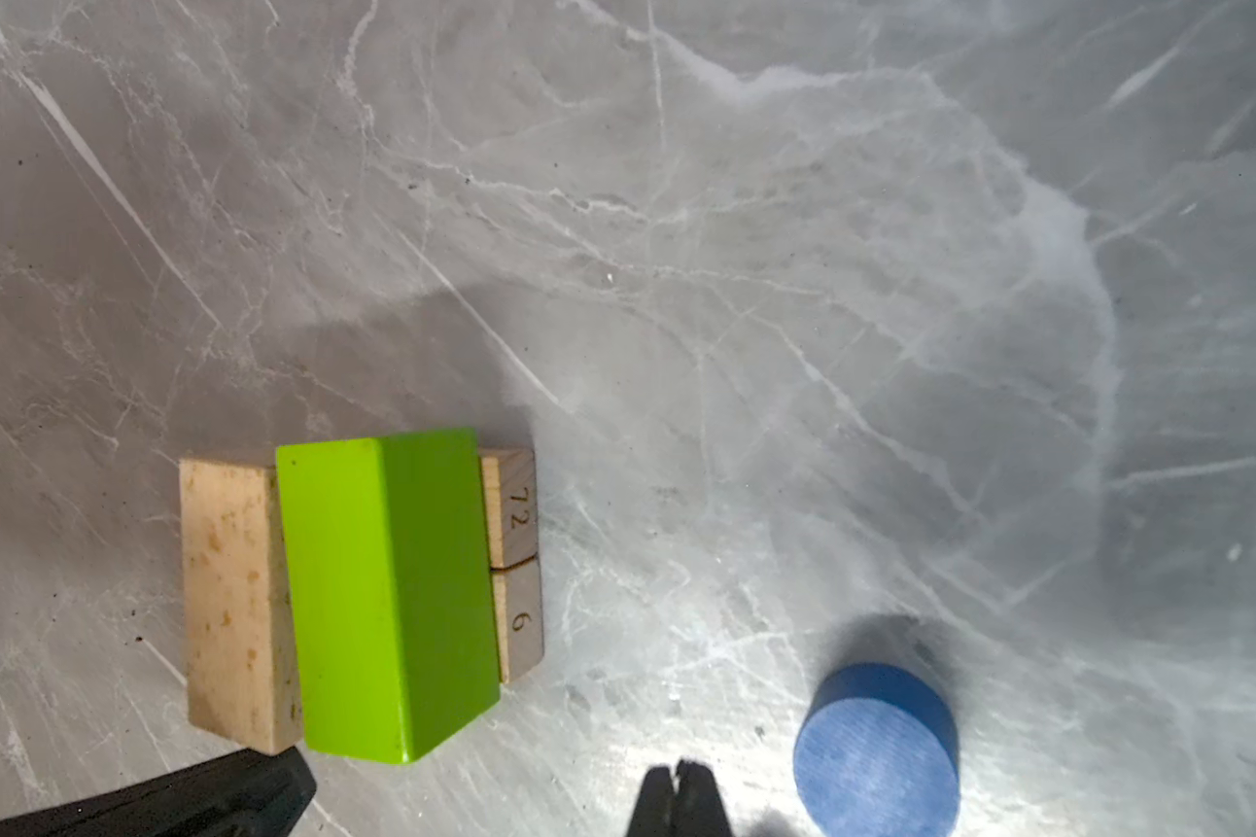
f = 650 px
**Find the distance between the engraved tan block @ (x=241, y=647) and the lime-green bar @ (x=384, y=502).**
2.1 inches

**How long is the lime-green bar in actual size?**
2.3 inches

